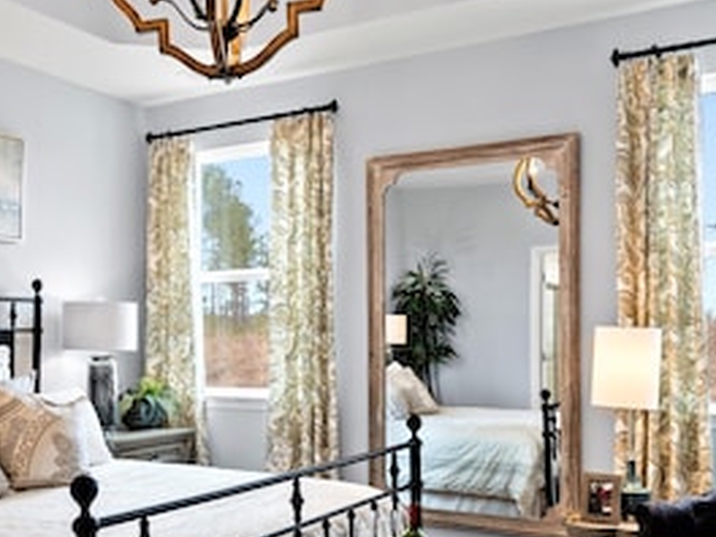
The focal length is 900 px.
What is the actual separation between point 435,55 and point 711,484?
250 centimetres

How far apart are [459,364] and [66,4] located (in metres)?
2.71

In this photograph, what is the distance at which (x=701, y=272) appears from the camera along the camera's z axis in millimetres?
4358

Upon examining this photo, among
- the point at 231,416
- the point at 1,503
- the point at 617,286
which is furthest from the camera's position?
the point at 231,416

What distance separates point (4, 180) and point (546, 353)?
116 inches

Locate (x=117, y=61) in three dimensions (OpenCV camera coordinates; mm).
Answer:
(-1331, -1143, 4898)

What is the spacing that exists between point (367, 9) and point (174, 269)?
6.43 ft

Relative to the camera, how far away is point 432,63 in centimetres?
503

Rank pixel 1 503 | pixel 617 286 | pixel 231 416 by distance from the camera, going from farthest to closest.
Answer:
pixel 231 416, pixel 617 286, pixel 1 503

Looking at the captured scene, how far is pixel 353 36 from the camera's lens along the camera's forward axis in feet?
15.7

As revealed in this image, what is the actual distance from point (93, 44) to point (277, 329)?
188 centimetres

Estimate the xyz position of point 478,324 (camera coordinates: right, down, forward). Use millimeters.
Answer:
(590, 295, 4803)

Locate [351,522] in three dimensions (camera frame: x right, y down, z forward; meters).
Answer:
(-0.03, 0.89, 3.17)

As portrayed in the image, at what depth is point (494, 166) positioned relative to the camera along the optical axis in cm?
485

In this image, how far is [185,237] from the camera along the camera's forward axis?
18.2 feet

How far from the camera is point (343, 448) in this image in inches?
199

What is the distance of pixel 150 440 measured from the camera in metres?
4.82

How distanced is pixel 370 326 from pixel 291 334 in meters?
0.45

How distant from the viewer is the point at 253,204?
218 inches

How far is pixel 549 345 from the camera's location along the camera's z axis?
183 inches

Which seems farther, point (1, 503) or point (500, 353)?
point (500, 353)

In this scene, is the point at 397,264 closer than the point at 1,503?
No

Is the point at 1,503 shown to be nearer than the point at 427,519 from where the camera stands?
Yes
